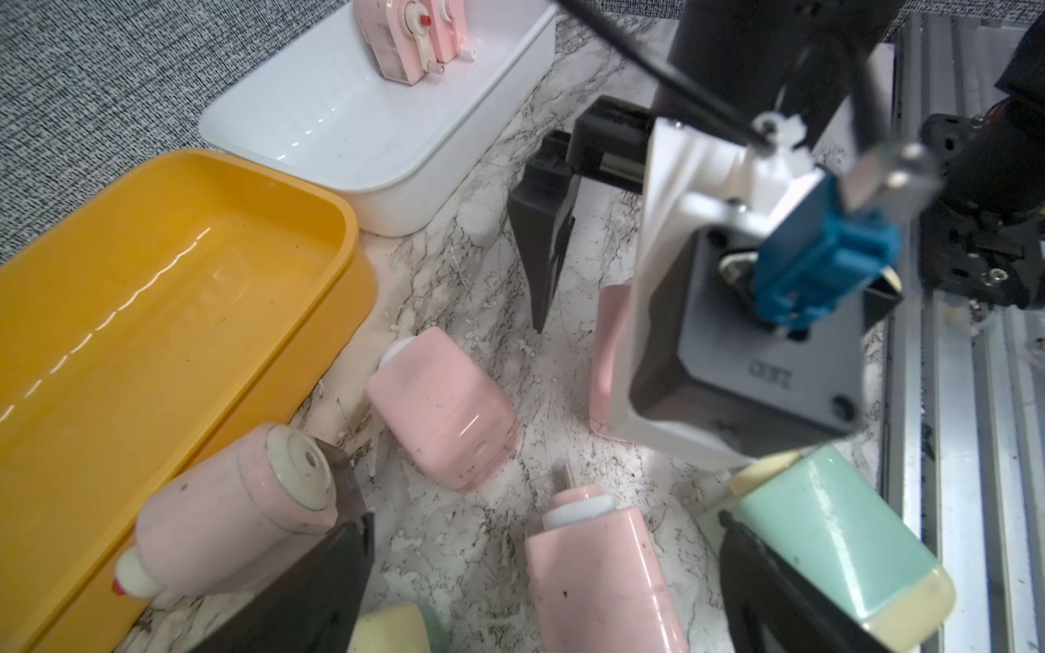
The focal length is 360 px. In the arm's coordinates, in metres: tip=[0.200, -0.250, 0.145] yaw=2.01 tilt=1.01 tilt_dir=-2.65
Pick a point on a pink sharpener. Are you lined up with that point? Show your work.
Pink sharpener: pixel (600, 577)
Where the gripper would land if it went straight down: (546, 547)
Error right in the picture ~ 0.020 m
Error up in the picture ~ -0.009 m
Picture right, in the arm's axes = (cos(yaw), sin(yaw)) = (cos(2.01), sin(2.01)) = (-0.425, 0.905)
Picture up, in the arm's axes = (-sin(yaw), cos(yaw)) = (-0.905, -0.425)
Move = error right * picture right + error up * picture up = 0.020 * (-0.425, 0.905) + (-0.009) * (-0.905, -0.425) = (0.000, 0.022) m
Goal = tip + move = (0.200, -0.250) + (0.000, 0.022) = (0.200, -0.228) m
Length of the move = sqrt(0.000**2 + 0.022**2) = 0.022 m
Lined up (within 0.02 m)? 0.022 >= 0.02, so no
